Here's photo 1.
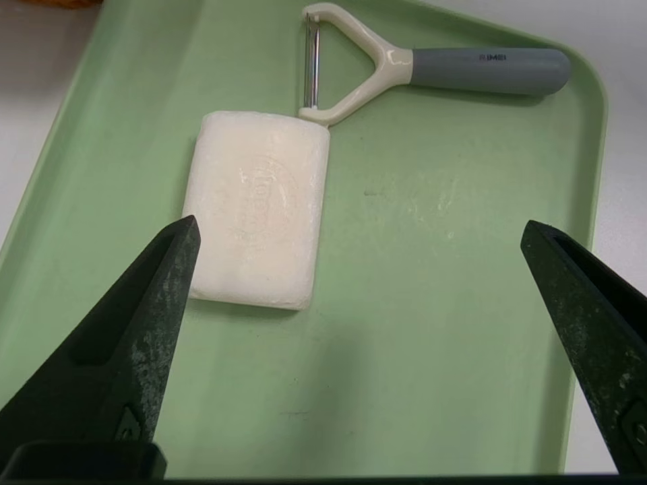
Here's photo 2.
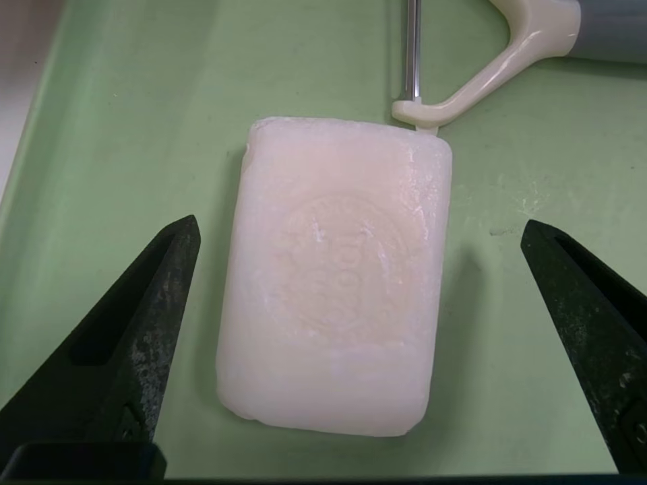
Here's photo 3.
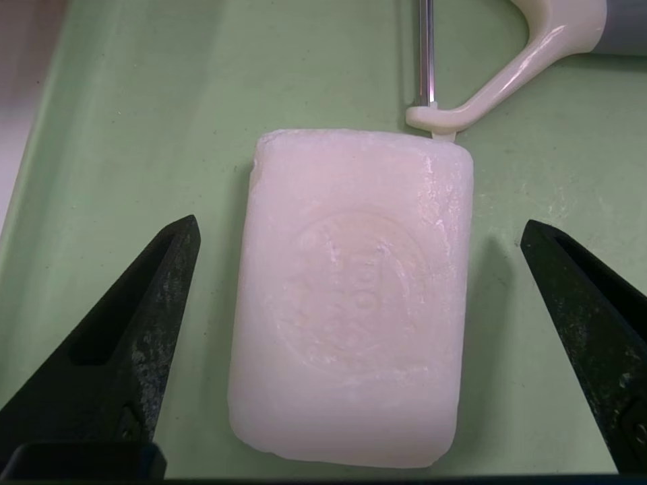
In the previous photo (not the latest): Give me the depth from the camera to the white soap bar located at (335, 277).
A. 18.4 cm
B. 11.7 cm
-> B
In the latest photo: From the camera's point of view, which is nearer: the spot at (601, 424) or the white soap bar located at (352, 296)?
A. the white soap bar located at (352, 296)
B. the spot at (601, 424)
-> B
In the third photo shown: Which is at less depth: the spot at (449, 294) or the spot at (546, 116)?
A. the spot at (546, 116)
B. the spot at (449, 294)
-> B
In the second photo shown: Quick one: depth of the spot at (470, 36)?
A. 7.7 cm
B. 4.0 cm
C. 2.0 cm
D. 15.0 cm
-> D
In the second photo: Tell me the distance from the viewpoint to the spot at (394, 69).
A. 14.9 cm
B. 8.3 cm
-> A
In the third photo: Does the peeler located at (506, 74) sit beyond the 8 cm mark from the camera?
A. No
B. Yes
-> B
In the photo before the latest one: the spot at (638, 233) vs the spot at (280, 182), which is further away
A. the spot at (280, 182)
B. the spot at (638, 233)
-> B
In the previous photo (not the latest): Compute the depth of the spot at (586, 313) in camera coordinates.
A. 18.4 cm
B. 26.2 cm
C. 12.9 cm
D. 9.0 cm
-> D
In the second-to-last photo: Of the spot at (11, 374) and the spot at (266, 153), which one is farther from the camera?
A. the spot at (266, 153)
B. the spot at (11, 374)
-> B
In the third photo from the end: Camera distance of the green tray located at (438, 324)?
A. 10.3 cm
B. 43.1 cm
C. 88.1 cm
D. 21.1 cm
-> D
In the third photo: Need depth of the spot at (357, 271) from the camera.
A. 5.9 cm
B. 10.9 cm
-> B
